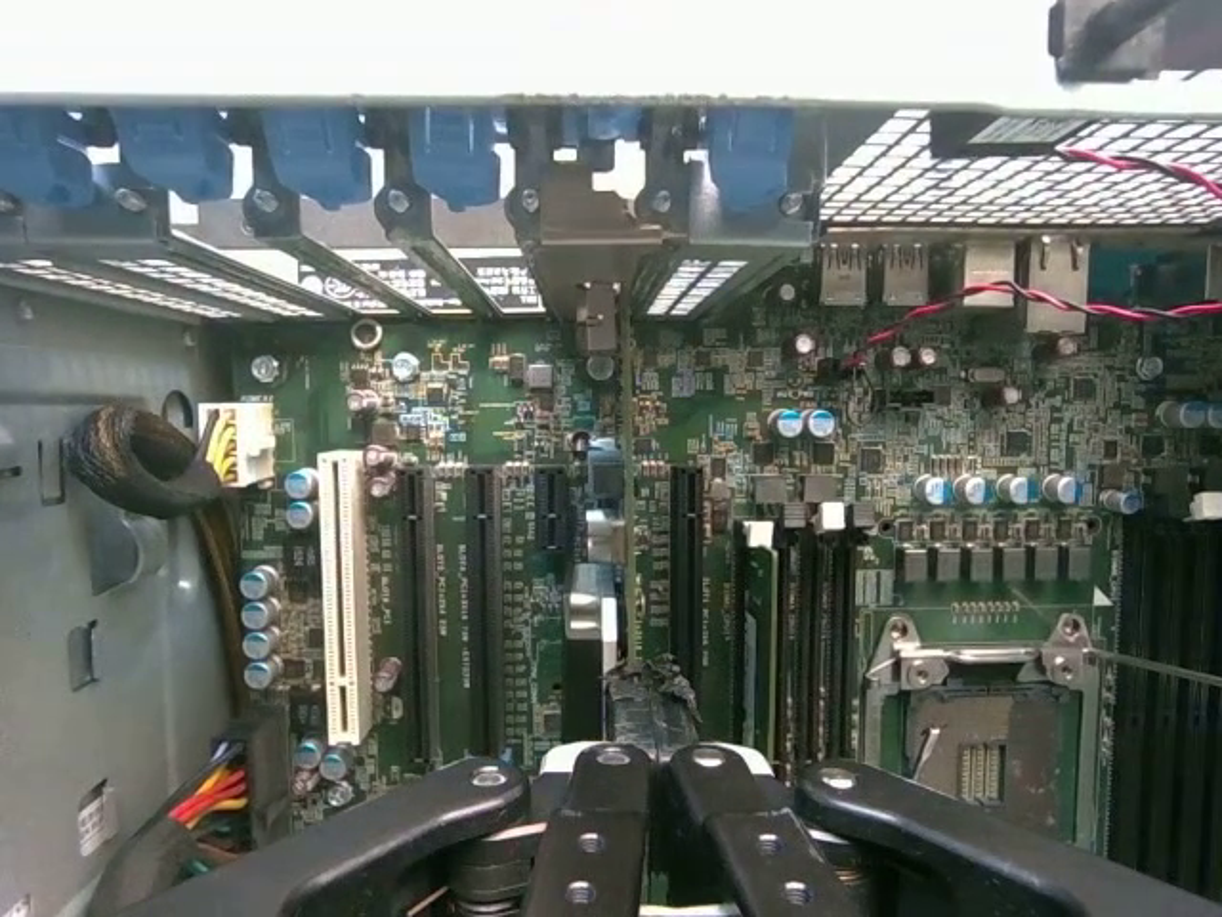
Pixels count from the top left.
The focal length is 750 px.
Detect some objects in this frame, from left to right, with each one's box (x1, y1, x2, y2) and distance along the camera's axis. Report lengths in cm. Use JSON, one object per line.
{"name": "blue plastic clip", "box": [0, 107, 95, 208], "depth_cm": 10.4}
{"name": "blue plastic clip", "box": [111, 107, 233, 203], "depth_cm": 10.4}
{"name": "cylindrical capacitor", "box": [239, 565, 281, 600], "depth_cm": 22.2}
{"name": "cylindrical capacitor", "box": [241, 598, 281, 630], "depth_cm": 22.2}
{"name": "cylindrical capacitor", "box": [241, 627, 281, 661], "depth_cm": 22.2}
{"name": "cylindrical capacitor", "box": [242, 655, 283, 690], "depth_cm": 22.2}
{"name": "blue plastic clip", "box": [262, 107, 372, 210], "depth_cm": 10.3}
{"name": "white expansion slot", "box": [317, 451, 372, 745], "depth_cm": 21.5}
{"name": "cylindrical capacitor", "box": [319, 745, 355, 781], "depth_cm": 22.6}
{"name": "cylindrical capacitor", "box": [372, 657, 403, 693], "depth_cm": 22.6}
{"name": "blue plastic clip", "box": [409, 107, 500, 212], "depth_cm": 10.5}
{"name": "black memory slot", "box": [464, 468, 506, 757], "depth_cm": 22.8}
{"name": "black memory slot", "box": [670, 466, 705, 697], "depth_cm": 22.3}
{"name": "blue plastic clip", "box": [706, 107, 794, 212], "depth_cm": 10.4}
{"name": "cylindrical capacitor", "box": [768, 409, 804, 439], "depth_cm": 22.3}
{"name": "cylindrical capacitor", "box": [913, 474, 949, 506], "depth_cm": 22.8}
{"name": "cylindrical capacitor", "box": [953, 474, 987, 506], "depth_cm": 22.7}
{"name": "cylindrical capacitor", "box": [1041, 474, 1079, 504], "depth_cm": 22.8}
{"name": "cylindrical capacitor", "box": [1100, 489, 1144, 516], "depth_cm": 23.0}
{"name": "cylindrical capacitor", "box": [1155, 401, 1209, 430], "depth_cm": 22.9}

